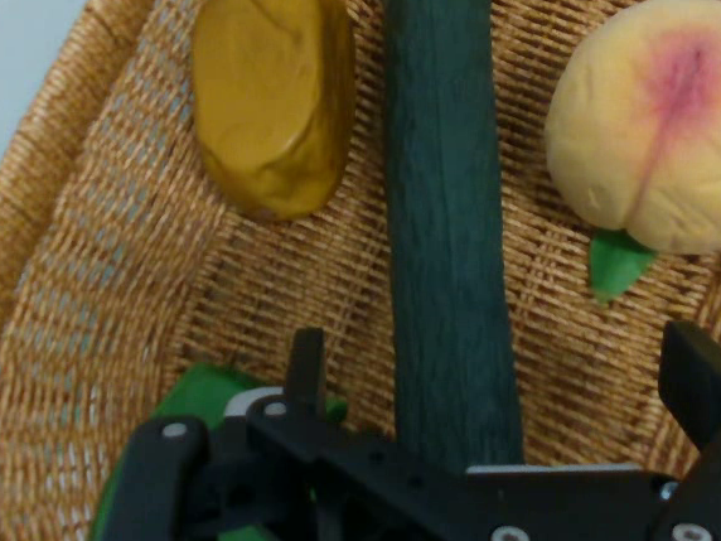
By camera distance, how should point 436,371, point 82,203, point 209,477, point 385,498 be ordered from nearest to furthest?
point 385,498 → point 209,477 → point 436,371 → point 82,203

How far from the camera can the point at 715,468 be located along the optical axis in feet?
0.359

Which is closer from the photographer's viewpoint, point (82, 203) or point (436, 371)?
point (436, 371)

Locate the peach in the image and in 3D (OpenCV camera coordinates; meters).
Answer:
(669,135), at (0.085, -0.037, 0.210)

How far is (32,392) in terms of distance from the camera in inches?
10.17

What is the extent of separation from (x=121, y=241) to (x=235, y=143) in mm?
66

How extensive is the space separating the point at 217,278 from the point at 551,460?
0.137 meters

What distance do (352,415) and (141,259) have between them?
0.321 feet

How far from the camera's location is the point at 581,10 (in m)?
0.293

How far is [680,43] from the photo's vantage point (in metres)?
0.211

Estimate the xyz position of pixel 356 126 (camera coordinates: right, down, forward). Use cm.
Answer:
(-0.2, -5.6, 29.6)

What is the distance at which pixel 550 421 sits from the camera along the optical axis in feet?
0.838

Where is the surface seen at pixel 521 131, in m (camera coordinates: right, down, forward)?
(0.060, -0.052, 0.284)

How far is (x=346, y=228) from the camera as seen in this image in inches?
11.32

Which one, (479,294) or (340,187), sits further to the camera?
(340,187)

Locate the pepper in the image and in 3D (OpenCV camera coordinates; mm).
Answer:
[196, 399], at (-46, 36, 214)

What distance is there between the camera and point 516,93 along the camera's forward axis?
28.8 centimetres

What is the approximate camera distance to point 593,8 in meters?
0.292

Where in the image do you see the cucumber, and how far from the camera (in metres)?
[449,186], 0.231 metres

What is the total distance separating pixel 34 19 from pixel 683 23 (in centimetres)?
26.4
